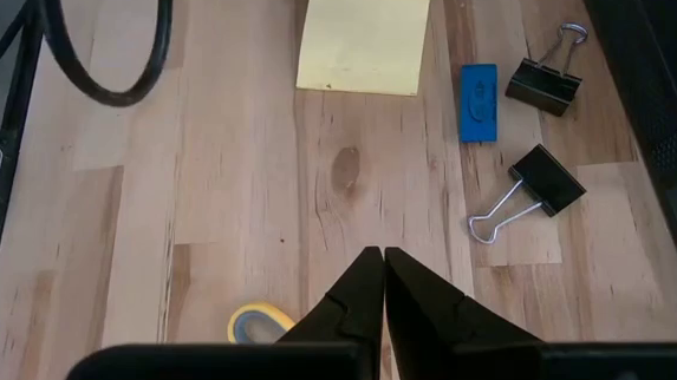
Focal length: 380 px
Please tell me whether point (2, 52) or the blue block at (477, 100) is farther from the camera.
point (2, 52)
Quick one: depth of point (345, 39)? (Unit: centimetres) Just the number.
24.4
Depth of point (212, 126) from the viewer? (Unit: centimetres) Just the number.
25.5
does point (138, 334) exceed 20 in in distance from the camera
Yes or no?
No.
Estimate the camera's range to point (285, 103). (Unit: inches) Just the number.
9.7
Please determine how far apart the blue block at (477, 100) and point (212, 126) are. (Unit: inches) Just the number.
6.6
